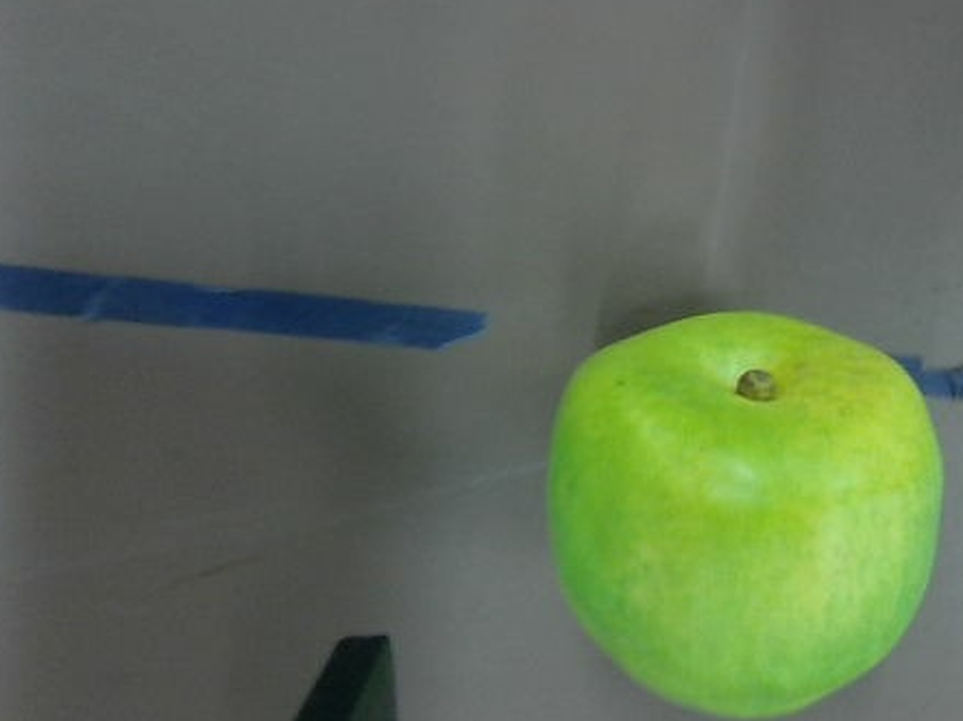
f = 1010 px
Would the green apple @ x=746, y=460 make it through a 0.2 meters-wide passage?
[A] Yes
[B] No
A
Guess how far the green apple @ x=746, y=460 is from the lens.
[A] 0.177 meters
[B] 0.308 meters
A
